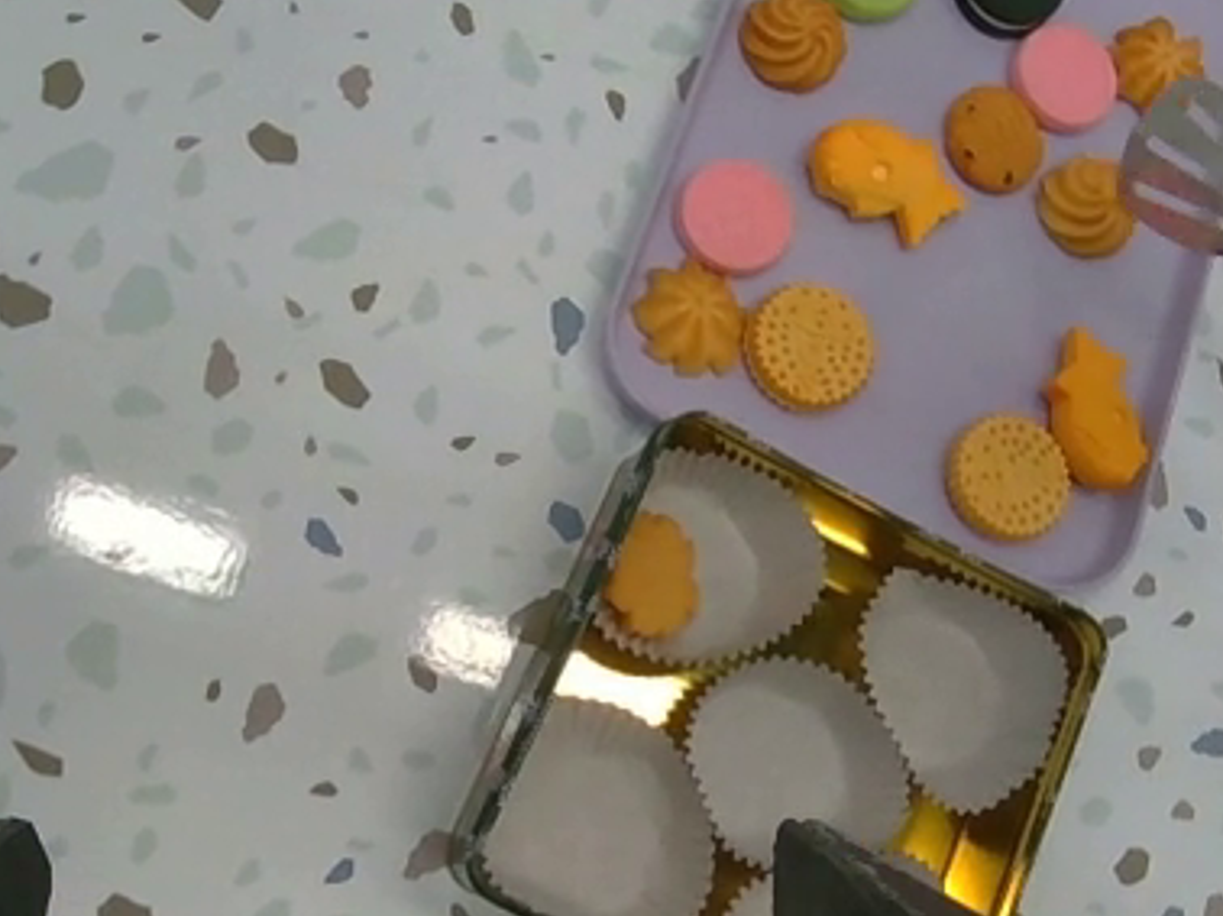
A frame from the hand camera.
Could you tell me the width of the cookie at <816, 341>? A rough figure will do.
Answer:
5 cm
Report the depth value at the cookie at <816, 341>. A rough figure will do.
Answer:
46 cm
